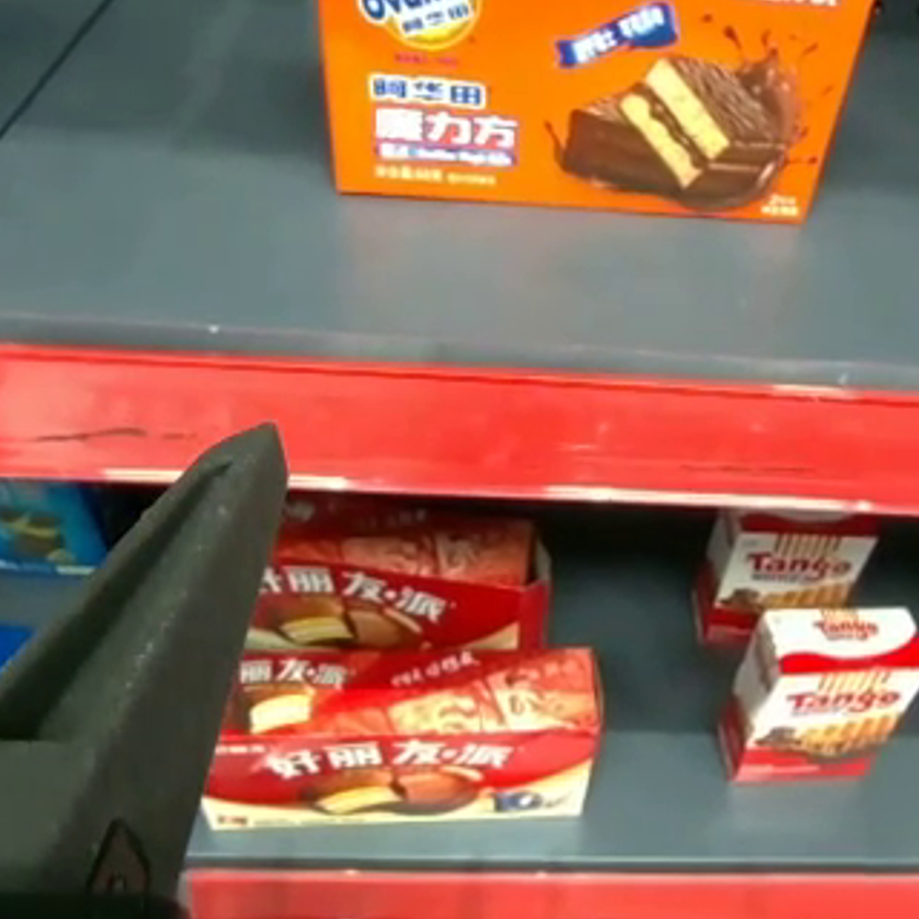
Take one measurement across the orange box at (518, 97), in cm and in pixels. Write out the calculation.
Actual span: about 17.7 cm
Edges: (328, 97), (842, 97)
Span in pixels = 842 - 328 = 514 px
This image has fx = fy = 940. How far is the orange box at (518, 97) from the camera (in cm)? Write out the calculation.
Distance = focal length * actual span / span in pixels = 940 * 17.7 / 514 = 32.4 cm
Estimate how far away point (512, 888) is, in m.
0.61
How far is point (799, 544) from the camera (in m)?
0.65
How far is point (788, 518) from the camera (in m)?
0.63
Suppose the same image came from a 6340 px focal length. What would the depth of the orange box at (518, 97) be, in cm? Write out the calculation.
Distance = focal length * actual span / span in pixels = 6340 * 17.7 / 514 = 218.3 cm
